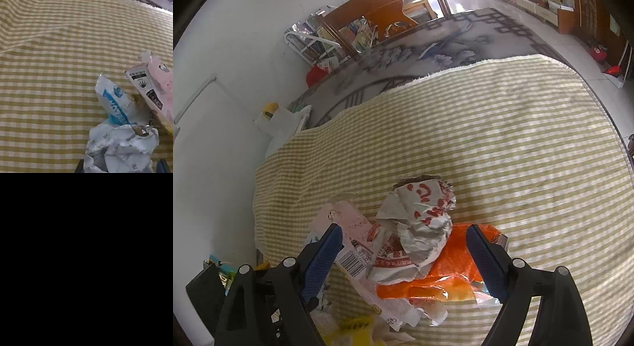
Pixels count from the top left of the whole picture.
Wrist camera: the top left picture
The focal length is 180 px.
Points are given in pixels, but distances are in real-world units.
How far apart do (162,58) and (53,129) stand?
0.193 m

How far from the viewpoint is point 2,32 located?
9.39 inches

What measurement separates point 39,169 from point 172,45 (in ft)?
0.922

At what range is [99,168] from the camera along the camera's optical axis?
10.4 cm

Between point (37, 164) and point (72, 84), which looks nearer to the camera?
point (37, 164)

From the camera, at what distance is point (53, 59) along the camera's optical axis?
230 mm

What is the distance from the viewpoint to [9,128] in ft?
0.574

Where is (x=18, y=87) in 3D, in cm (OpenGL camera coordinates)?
(-8.1, 0.2, -20.2)

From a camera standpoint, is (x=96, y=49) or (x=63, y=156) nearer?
(x=63, y=156)

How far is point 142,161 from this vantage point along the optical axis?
0.099 m

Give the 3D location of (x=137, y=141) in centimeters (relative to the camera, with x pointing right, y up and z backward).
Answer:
(3.2, -3.4, -10.7)

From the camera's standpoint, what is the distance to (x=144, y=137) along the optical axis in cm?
10.9

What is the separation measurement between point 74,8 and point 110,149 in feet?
0.870

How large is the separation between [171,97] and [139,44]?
0.135 m

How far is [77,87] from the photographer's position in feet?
0.694

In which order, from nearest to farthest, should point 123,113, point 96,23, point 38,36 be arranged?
point 123,113, point 38,36, point 96,23

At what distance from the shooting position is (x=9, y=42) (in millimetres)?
237
